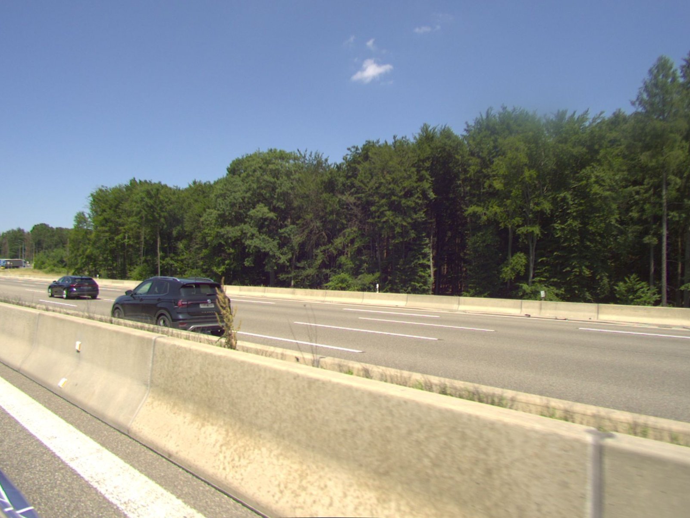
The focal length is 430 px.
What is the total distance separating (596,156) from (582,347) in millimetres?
42239

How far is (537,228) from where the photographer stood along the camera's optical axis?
47.6 meters

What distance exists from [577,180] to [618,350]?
44.3 m

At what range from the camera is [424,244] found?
5865 cm

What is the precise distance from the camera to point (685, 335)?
1539 cm

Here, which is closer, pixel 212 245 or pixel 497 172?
pixel 497 172

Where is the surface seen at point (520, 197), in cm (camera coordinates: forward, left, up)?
(5068, -2037, 690)

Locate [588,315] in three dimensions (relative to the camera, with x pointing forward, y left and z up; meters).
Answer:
(21.05, -11.68, -2.62)

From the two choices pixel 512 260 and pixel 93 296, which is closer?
pixel 93 296

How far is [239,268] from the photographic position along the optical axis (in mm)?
75641

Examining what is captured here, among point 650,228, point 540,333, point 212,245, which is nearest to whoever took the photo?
point 540,333

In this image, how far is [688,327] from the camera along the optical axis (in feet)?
60.7

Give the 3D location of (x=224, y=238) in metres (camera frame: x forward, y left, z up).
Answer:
(64.88, 18.46, 3.00)

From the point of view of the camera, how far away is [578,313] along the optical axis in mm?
21442

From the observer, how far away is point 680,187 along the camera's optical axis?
46.8m

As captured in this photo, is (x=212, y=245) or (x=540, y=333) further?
(x=212, y=245)

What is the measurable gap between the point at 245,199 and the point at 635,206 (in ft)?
164

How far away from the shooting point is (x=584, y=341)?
42.3 feet

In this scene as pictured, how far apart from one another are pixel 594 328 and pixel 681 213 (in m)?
39.1

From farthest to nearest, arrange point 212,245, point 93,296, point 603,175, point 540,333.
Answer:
point 212,245 → point 603,175 → point 93,296 → point 540,333

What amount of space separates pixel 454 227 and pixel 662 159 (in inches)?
1170

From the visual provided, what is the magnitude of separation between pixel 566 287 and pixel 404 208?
21.0 meters

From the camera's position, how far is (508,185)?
47.0 meters
